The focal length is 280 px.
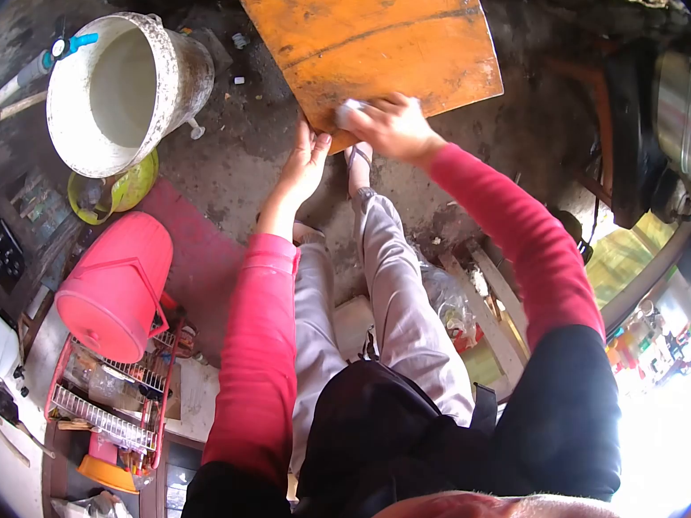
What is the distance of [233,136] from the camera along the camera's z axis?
0.718 meters

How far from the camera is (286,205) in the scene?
0.345 metres

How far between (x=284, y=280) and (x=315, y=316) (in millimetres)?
288

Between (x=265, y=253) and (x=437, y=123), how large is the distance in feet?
2.434

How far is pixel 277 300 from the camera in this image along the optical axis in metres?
0.309

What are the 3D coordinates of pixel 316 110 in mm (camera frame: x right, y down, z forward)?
(-39, -199, 327)

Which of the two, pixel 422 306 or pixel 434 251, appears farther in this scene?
pixel 434 251

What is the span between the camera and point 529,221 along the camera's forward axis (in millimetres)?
258

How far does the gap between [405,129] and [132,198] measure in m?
0.724

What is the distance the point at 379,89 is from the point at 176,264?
100.4 centimetres

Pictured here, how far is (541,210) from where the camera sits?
0.844ft

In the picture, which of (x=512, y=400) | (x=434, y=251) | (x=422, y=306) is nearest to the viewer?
(x=512, y=400)

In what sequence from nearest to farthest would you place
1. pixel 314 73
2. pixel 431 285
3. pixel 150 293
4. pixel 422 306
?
pixel 314 73 < pixel 422 306 < pixel 150 293 < pixel 431 285

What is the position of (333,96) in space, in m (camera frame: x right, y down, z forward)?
(-0.016, -0.215, 0.318)

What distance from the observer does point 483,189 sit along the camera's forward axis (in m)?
0.284

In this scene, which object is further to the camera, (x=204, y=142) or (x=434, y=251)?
(x=434, y=251)

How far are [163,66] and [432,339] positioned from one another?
2.133 ft

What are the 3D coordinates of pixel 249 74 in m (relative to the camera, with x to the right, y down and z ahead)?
(-0.269, -0.517, 0.606)

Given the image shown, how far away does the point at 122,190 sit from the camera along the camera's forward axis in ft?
1.727

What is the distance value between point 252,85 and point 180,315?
98.5 cm

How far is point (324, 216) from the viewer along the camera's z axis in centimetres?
95.8

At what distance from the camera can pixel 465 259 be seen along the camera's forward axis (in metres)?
1.219

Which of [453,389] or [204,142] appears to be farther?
[204,142]
